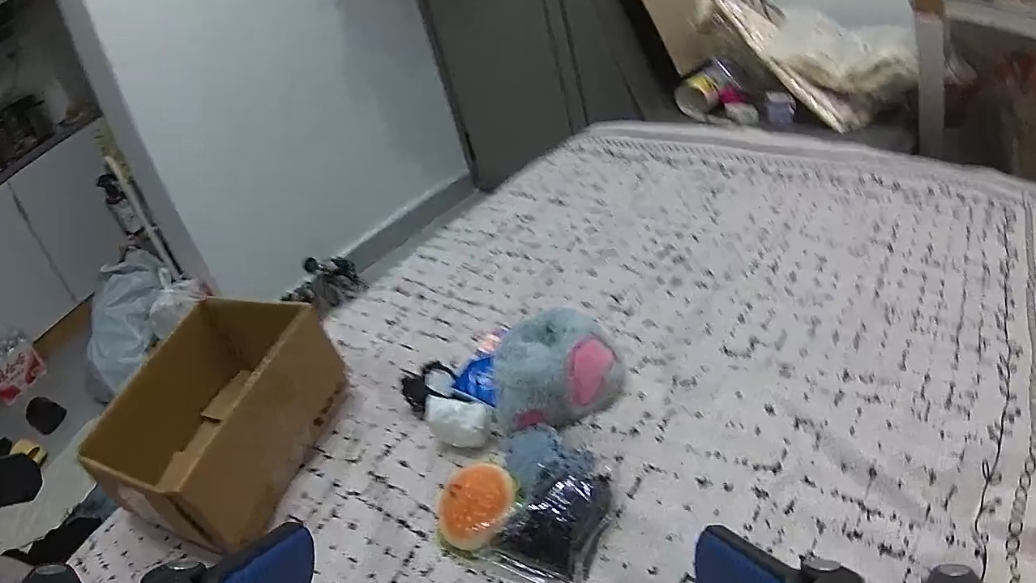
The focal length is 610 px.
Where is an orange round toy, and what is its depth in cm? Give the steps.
Position in the image: (475, 505)
Edge pixels: (451, 546), (496, 465)
Size in the image = √((496 - 451)² + (546 - 465)²) = 93 px
True size ≈ 6.1 cm
Distance = focal length × true size / size in the image = 610 × 6.1 / 93 = 40.0 cm
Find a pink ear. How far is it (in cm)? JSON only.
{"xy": [592, 358], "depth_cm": 42.2}
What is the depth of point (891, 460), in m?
0.309
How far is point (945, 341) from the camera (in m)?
0.379
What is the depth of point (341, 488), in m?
0.455
